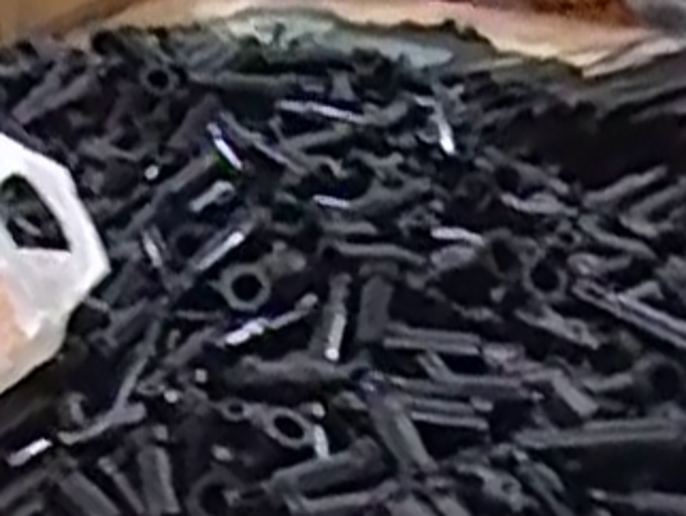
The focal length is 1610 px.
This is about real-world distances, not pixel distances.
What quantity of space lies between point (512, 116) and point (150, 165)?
238 mm

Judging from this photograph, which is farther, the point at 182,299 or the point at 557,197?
the point at 557,197

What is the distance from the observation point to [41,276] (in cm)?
74.6

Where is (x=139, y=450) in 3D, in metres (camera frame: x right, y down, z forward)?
(-0.089, 0.084, 0.699)

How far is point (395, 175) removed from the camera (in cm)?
96.1

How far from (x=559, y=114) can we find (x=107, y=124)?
0.293m

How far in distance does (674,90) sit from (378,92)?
0.608 feet

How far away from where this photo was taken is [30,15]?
4.879 feet

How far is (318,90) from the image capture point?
1.041 meters

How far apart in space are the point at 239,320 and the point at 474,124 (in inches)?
13.13

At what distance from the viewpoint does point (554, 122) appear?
100.7cm

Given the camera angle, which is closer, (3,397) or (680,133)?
(3,397)

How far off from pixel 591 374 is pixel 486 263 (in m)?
0.113

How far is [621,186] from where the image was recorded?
956 millimetres

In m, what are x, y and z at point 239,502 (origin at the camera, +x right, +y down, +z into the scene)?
(-0.041, 0.098, 0.641)

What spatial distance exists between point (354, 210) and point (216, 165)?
9.1 cm

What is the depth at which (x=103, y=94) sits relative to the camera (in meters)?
1.087

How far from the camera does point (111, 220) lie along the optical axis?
930 millimetres

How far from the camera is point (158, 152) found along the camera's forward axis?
0.971 metres

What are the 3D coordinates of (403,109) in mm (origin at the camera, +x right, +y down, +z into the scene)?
(38, -95, 1065)

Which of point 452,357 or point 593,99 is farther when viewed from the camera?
point 593,99
